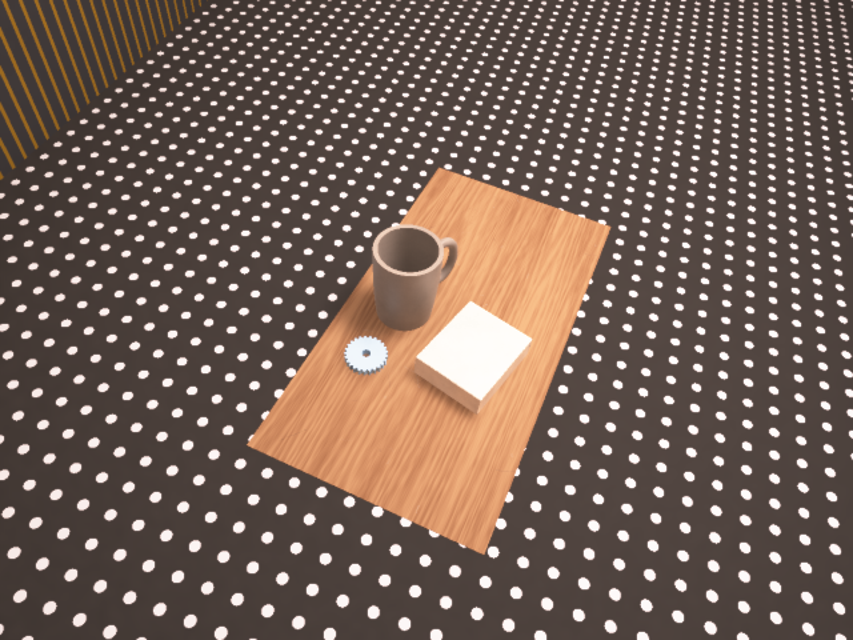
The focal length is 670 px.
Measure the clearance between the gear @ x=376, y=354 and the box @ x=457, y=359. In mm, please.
30
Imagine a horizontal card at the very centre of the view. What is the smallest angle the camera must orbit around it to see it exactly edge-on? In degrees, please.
52
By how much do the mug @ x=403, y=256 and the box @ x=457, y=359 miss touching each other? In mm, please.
27
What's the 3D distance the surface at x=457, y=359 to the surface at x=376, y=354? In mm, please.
85
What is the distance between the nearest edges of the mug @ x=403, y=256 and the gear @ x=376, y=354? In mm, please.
23
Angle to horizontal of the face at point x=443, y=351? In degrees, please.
0
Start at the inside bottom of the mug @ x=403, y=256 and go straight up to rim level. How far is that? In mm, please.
85
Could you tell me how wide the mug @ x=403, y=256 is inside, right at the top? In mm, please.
61
